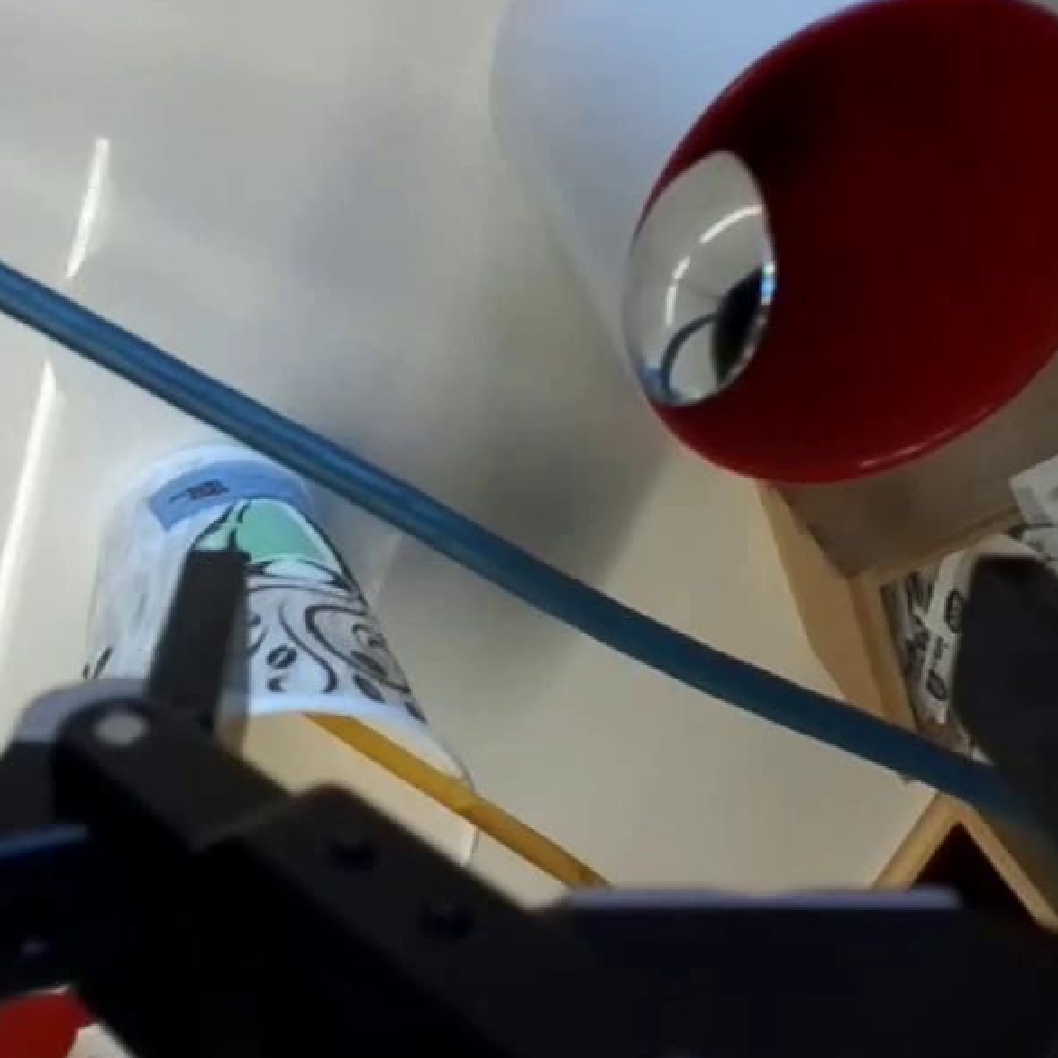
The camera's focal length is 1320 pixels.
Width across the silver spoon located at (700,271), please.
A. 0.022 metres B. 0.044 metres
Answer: A. 0.022 metres
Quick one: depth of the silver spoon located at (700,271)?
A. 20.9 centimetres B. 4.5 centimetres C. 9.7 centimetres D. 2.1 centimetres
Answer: A. 20.9 centimetres
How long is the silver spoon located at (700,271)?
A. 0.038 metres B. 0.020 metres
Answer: A. 0.038 metres
